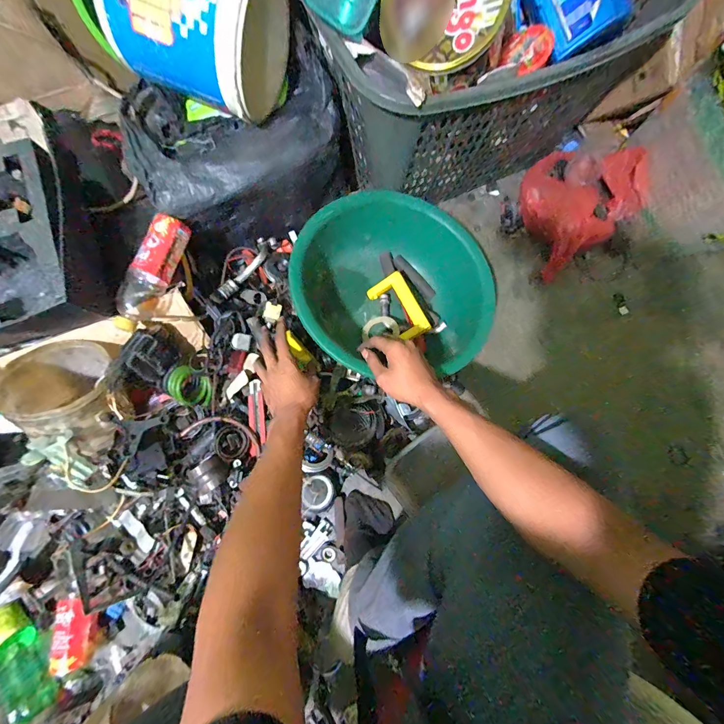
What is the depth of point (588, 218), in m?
0.669
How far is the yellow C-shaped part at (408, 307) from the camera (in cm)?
66.9
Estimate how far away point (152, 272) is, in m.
0.524
